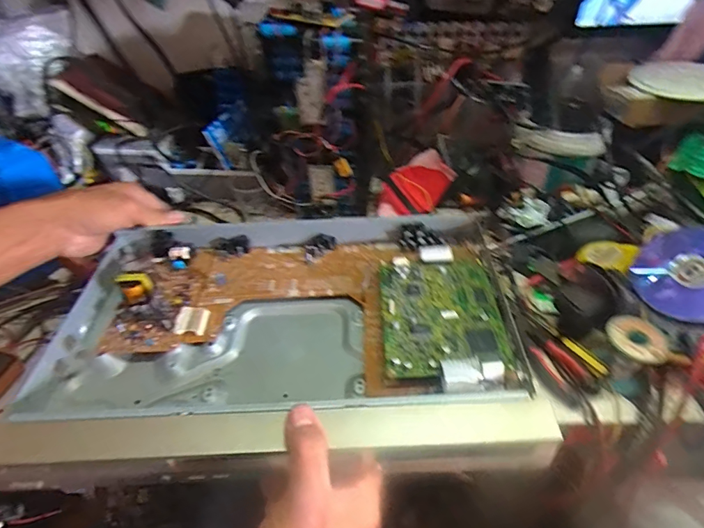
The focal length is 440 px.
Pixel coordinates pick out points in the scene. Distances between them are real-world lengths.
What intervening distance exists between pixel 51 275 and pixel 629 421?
2.560ft

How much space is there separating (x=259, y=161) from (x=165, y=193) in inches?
6.82

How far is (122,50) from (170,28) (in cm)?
14.8

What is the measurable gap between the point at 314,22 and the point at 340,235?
0.899 ft

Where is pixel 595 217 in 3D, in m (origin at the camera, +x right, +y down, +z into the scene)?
(0.364, -0.069, 0.640)

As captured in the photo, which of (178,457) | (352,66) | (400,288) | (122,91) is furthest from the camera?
(122,91)

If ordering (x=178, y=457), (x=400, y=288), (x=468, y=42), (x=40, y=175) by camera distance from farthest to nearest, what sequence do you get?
(x=468, y=42) → (x=40, y=175) → (x=400, y=288) → (x=178, y=457)

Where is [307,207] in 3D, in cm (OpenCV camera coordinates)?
(-6.7, -8.6, 67.4)

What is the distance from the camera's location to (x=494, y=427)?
31.1cm

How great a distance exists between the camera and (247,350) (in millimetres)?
438

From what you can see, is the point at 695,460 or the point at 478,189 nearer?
the point at 695,460

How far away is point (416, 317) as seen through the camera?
41.9cm

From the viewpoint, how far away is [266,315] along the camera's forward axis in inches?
18.46

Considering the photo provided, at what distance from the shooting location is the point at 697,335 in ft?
1.485

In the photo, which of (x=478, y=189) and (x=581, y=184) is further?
(x=478, y=189)

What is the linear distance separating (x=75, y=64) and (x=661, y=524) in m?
1.042

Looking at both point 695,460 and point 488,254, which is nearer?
point 695,460

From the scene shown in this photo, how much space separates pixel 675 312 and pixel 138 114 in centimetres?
93.1

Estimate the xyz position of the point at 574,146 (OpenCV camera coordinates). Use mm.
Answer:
(335, -176, 644)

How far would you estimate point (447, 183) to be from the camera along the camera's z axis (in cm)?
69.2

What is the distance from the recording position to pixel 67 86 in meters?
0.781

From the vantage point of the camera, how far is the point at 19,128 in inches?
31.41

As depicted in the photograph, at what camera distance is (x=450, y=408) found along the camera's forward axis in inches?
12.74
